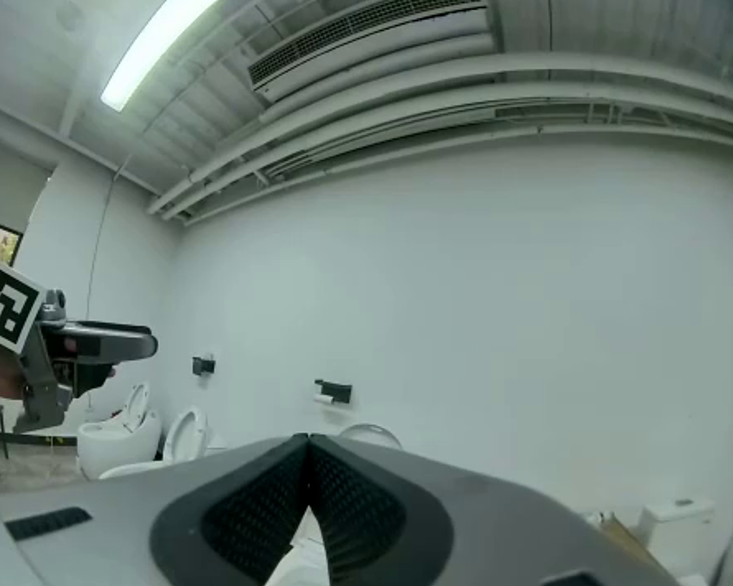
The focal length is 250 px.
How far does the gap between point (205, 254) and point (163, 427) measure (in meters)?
1.840

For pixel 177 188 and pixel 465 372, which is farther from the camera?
pixel 177 188

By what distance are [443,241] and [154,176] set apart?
3100mm

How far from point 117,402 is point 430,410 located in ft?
9.788

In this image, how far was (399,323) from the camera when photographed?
1299 millimetres

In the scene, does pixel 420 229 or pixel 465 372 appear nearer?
pixel 465 372

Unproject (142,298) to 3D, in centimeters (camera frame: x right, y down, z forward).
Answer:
(-249.1, 1.8, 210.2)

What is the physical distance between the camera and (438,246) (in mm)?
1364

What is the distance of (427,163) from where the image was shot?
1571mm

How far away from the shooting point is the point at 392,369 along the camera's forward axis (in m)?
1.228

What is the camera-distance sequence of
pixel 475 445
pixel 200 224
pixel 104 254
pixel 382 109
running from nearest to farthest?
pixel 475 445
pixel 382 109
pixel 104 254
pixel 200 224

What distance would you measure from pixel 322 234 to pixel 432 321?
0.945 metres

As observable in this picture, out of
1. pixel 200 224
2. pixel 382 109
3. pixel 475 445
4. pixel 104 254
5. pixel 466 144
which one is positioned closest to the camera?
pixel 475 445

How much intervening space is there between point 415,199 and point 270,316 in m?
1.209

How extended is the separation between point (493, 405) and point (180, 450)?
1.792 m

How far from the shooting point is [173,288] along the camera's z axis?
91.19 inches

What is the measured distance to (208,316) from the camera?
1.894 m

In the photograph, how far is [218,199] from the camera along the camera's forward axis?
2446 millimetres

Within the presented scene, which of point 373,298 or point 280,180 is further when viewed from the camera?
point 280,180

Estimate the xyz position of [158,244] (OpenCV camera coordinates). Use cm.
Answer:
(-248.1, -65.9, 236.8)

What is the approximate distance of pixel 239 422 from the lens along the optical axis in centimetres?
142.5

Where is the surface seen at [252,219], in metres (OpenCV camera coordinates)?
(-1.005, -0.688, 2.072)

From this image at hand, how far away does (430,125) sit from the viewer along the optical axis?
1.503 m
